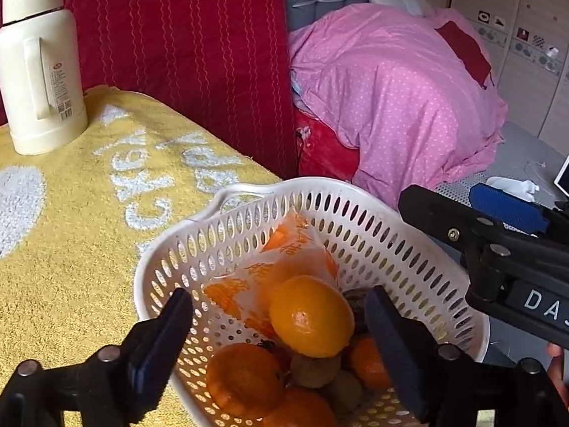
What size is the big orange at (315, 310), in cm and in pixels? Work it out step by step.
Real span ≈ 3.7 cm
Edges: (284, 344), (336, 289)
Apparent span = √((336 - 284)² + (344 - 289)²) = 76 px
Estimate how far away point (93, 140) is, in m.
0.344
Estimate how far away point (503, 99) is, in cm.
255.6
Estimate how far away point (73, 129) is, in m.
0.344
